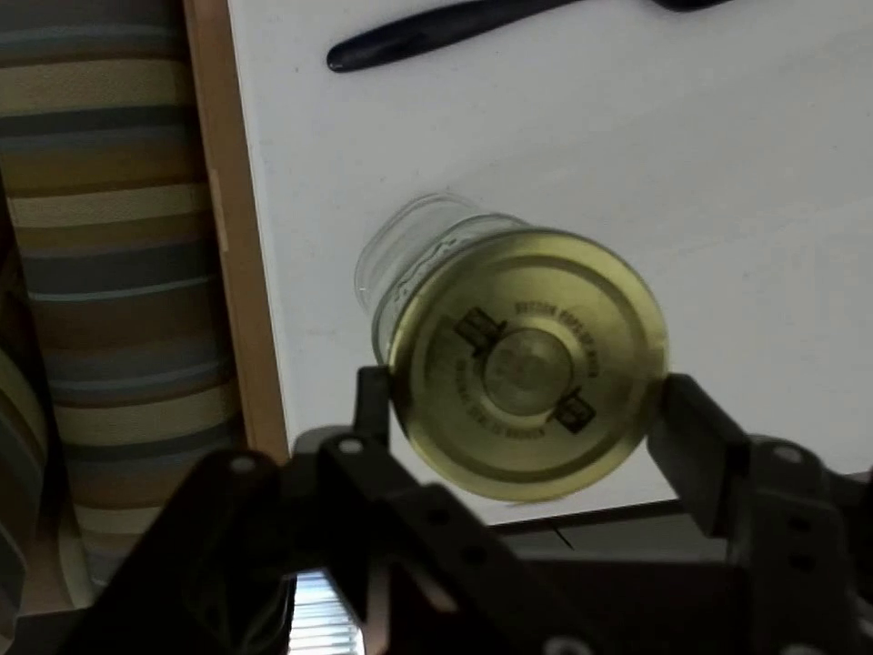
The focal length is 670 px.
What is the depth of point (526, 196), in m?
0.372
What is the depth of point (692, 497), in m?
0.143
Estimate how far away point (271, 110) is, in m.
0.342
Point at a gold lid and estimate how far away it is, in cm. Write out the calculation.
Position in the image: (526, 357)
Edge pixels: (487, 496), (565, 234)
Size in pixels = √((565 − 487)² + (496 − 234)²) = 273 px
Physical size ≈ 6.5 cm
Distance = focal length × physical size ÷ size in pixels = 670 × 6.5 ÷ 273 = 16.0 cm
